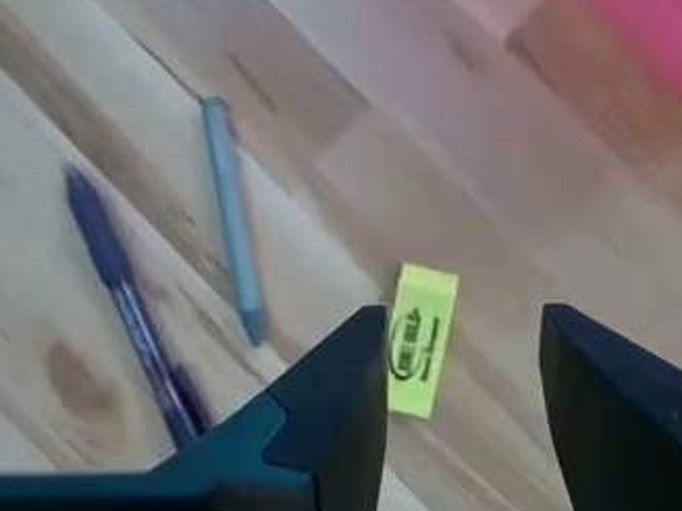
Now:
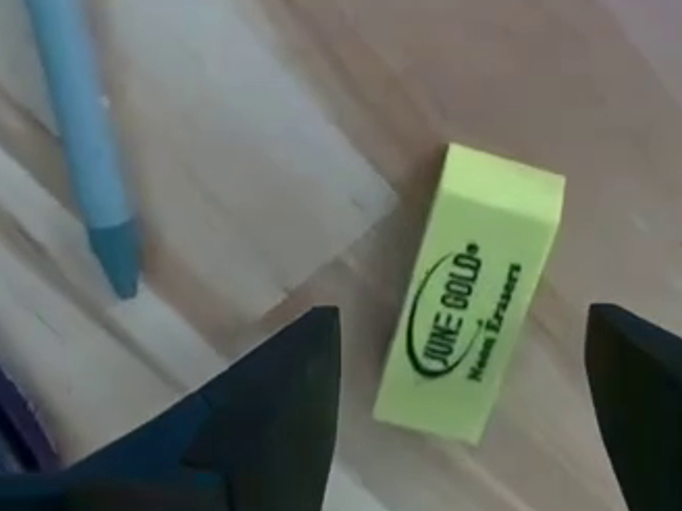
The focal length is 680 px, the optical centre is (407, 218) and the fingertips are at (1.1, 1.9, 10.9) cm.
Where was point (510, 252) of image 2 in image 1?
[433, 311]
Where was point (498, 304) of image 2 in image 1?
[431, 338]
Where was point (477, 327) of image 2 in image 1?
[422, 351]
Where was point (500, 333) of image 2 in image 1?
[433, 354]
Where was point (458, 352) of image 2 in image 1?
[414, 365]
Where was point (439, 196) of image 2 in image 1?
[399, 285]
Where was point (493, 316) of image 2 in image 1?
[429, 345]
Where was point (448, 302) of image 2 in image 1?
[406, 338]
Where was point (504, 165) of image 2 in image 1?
[429, 271]
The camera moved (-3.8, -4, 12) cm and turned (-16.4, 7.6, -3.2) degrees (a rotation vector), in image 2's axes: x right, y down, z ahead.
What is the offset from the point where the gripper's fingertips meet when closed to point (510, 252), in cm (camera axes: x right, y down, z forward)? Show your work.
In image 1: (433, 311)
Lens distortion: small
With the camera's turn undone = (433, 311) rotated by (16.4, -7.6, 3.2) degrees = (342, 114)
Disparity in x = 342 - 510 = -168 px
Pixels from centre = 342 - 407 = -65 px
Depth = (focal length * move right - pixels from centre * move ahead) / disparity = (680 * (-3.8) - (-65) * 12) / (-168) = (-2584 - (-780)) / (-168) = -1804 / (-168) = 10.7 cm
Right of the camera = (x - centre x) * depth / focal length = (510 - 407) * 10.7 / 680 = 1.6 cm
Down from the camera = (y - centre y) * depth / focal length = (252 - 218) * 10.7 / 680 = 0.5 cm
Offset = (right, down, depth) - fingertips = (1.6, 0.5, 10.7) - (1.1, 1.9, 10.9) = (0.5, -1.4, -0.2) cm
Between the fingers? maybe
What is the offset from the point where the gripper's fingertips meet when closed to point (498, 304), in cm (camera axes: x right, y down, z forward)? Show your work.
In image 1: (431, 338)
Lens distortion: small
With the camera's turn undone = (431, 338) rotated by (16.4, -7.6, 3.2) degrees = (339, 140)
Disparity in y = 140 - 304 = -164 px
Pixels from centre = 140 - 218 = -78 px
Depth = (focal length * move down - pixels from centre * move ahead) / disparity = (680 * (-4) - (-78) * 12) / (-164) = (-2720 - (-936)) / (-164) = -1784 / (-164) = 10.9 cm
Right of the camera = (x - centre x) * depth / focal length = (498 - 407) * 10.9 / 680 = 1.5 cm
Down from the camera = (y - centre y) * depth / focal length = (304 - 218) * 10.9 / 680 = 1.4 cm
Offset = (right, down, depth) - fingertips = (1.5, 1.4, 10.9) - (1.1, 1.9, 10.9) = (0.4, -0.5, 0.0) cm
Between the fingers? yes
